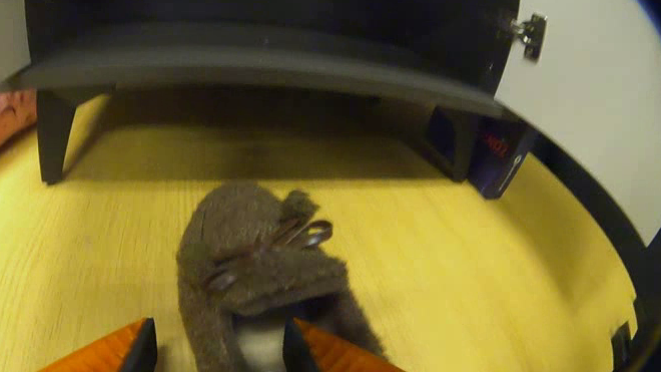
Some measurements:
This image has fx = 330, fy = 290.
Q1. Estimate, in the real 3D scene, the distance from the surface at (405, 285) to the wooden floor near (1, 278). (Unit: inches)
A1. 12.5 inches

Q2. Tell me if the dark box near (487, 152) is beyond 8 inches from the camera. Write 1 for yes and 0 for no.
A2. 1

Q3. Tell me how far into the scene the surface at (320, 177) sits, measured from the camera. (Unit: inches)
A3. 13.2 inches

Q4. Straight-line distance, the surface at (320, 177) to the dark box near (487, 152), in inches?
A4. 9.1 inches

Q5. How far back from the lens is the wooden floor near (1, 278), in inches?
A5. 5.0 inches

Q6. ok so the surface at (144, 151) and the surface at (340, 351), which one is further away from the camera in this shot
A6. The surface at (144, 151)

